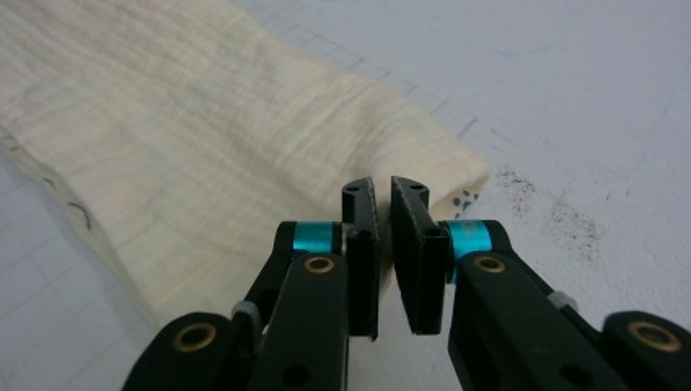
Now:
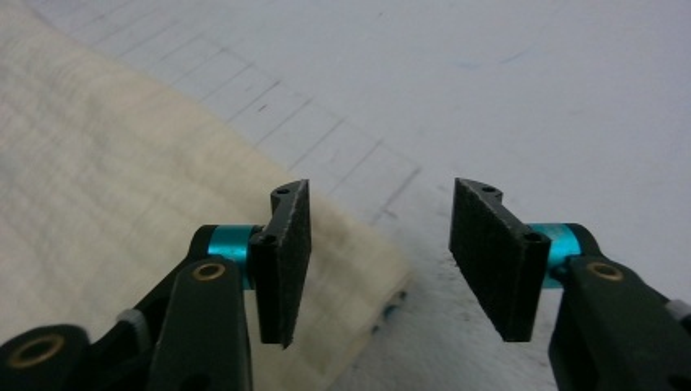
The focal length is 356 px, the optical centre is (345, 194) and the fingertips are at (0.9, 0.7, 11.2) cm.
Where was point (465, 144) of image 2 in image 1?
[508, 104]
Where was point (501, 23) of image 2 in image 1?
[529, 24]
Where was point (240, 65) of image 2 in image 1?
[332, 47]
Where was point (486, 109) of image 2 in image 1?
[522, 83]
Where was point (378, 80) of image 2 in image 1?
[439, 61]
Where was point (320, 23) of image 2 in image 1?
[389, 20]
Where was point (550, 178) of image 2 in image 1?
[572, 128]
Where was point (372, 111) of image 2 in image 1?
[437, 81]
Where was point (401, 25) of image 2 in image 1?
[453, 23]
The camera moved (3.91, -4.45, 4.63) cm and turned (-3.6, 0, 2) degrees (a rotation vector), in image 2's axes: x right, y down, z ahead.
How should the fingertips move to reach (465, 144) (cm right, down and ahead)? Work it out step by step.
Same point in image 1: (508, 104)
Lens distortion: small
Corrected for the turn = (508, 104) rotated by (3.6, 0, -2) degrees = (507, 74)
Disparity in y = 74 - 144 = -70 px
Pixels from centre = 74 - 194 = -120 px
Depth = (focal length * move down - pixels from centre * move ahead) / disparity = (356 * (-4.45) - (-120) * 4.63) / (-70) = (-1584.2 - (-555.6)) / (-70) = -1028.6 / (-70) = 14.7 cm
Right of the camera = (x - centre x) * depth / focal length = (465 - 345) * 14.7 / 356 = 5.0 cm
Down from the camera = (y - centre y) * depth / focal length = (144 - 194) * 14.7 / 356 = -2.1 cm
From the fingertips = (right, down, depth) - fingertips = (5.0, -2.1, 14.7) - (0.9, 0.7, 11.2) = (4.1, -2.8, 3.5) cm
Between the fingers? no
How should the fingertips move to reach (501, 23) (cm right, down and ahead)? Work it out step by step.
Same point in image 1: (529, 24)
Lens distortion: small
Corrected for the turn = (529, 24) rotated by (3.6, 0, -2) degrees = (529, -11)
Disparity in y = -11 - 23 = -34 px
Pixels from centre = -11 - 194 = -205 px
Depth = (focal length * move down - pixels from centre * move ahead) / disparity = (356 * (-4.45) - (-205) * 4.63) / (-34) = (-1584.2 - (-949.15)) / (-34) = -635.05 / (-34) = 18.7 cm
Right of the camera: about 8.2 cm
Down from the camera: about -9.1 cm
From the fingertips = (right, down, depth) - fingertips = (8.2, -9.1, 18.7) - (0.9, 0.7, 11.2) = (7.3, -9.8, 7.5) cm
Between the fingers? no
